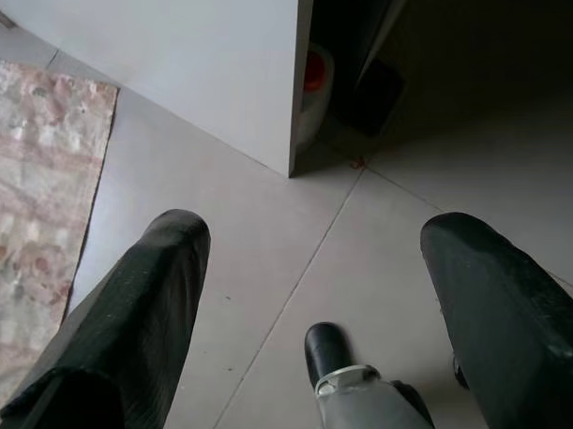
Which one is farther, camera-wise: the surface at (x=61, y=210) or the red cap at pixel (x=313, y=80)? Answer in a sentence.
In this photo, of the surface at (x=61, y=210) and the red cap at pixel (x=313, y=80), the more distant one is the surface at (x=61, y=210).
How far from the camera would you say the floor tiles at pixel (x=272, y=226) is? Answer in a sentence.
The floor tiles at pixel (x=272, y=226) sits 0.667 metres from the camera.
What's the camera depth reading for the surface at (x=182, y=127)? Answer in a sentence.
The surface at (x=182, y=127) lies at roughly 0.687 metres from the camera.
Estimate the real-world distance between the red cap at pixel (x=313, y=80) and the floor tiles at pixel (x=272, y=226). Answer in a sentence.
Taking depth into account, the red cap at pixel (x=313, y=80) and the floor tiles at pixel (x=272, y=226) are 0.294 metres apart.
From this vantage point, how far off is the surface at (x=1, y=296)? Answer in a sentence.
Along the camera's viewing axis, the surface at (x=1, y=296) is 0.669 metres out.
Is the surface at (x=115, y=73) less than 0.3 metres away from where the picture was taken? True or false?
false
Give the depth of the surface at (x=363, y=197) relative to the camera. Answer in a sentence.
Looking through the camera, the surface at (x=363, y=197) is about 0.671 metres away.
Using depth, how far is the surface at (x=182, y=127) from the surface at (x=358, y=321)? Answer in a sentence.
From the surface at (x=182, y=127) to the surface at (x=358, y=321) it is 0.461 metres.
